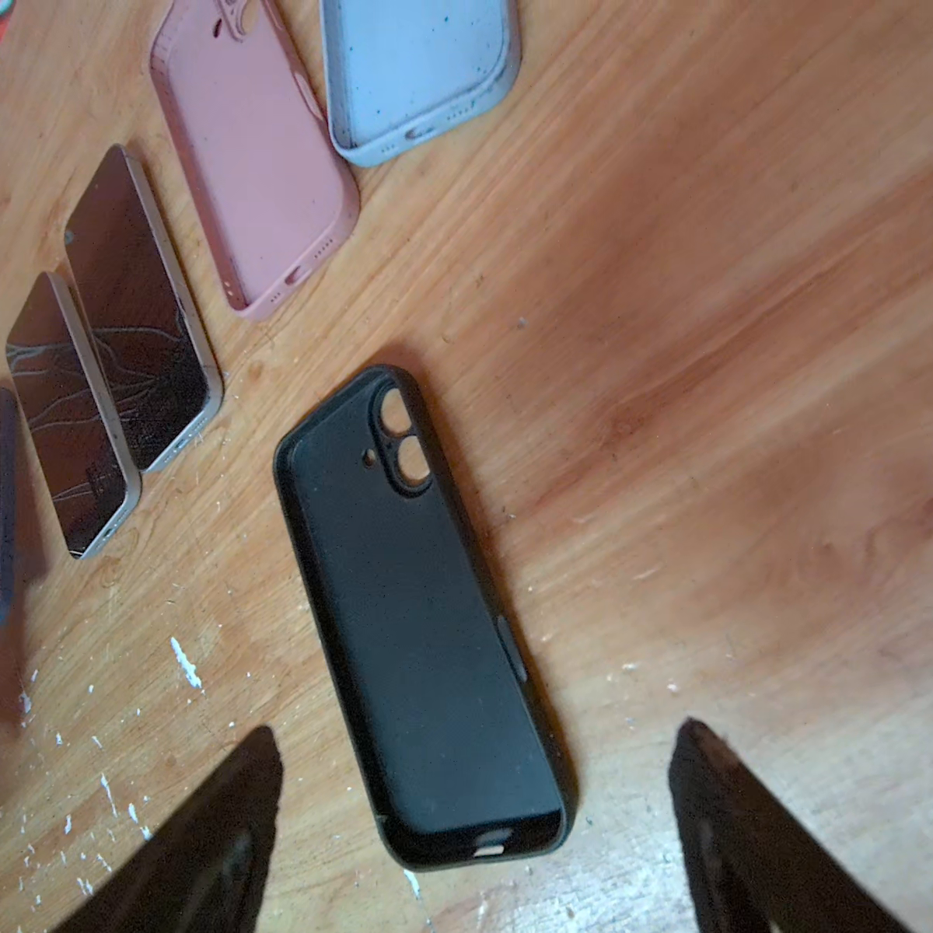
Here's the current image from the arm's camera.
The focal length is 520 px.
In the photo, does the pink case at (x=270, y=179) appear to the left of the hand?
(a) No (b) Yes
b
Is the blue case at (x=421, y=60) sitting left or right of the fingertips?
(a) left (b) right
a
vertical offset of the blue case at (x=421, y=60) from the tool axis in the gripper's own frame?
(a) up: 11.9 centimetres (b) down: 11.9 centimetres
a
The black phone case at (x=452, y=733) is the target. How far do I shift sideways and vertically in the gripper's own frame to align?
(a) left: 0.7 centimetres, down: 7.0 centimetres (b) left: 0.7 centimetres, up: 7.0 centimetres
a
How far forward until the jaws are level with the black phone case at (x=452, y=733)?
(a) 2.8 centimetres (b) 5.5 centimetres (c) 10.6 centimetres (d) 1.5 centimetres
b
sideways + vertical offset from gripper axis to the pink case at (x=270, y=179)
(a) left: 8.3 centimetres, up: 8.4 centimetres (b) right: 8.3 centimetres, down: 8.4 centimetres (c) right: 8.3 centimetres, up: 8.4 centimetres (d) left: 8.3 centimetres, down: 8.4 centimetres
a
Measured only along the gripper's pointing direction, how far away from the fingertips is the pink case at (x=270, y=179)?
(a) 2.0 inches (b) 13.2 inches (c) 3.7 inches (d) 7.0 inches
d
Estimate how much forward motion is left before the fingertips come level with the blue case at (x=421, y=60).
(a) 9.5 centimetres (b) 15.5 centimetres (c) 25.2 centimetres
b
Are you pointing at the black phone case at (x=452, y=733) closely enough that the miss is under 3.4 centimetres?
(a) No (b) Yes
a
